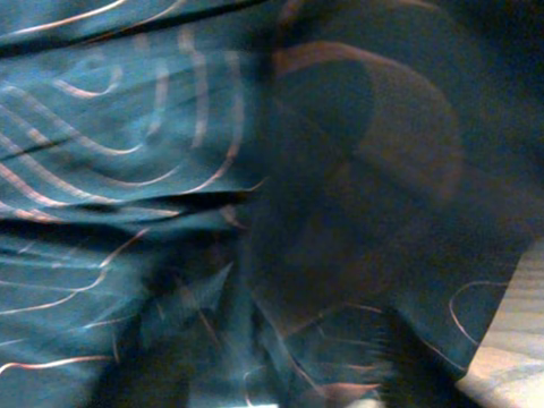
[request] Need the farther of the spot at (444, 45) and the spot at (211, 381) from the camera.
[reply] Of the spot at (444, 45) and the spot at (211, 381), the more remote from the camera is the spot at (211, 381).
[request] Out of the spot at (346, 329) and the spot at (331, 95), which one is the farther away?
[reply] Between the spot at (346, 329) and the spot at (331, 95), the greater distance from the camera belongs to the spot at (346, 329).
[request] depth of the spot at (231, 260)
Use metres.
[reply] The spot at (231, 260) lies at roughly 0.150 meters from the camera.
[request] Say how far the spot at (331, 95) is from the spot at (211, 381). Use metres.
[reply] In the real scene, the spot at (331, 95) and the spot at (211, 381) are separated by 0.141 meters, point to point.
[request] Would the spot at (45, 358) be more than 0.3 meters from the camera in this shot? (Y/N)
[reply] N
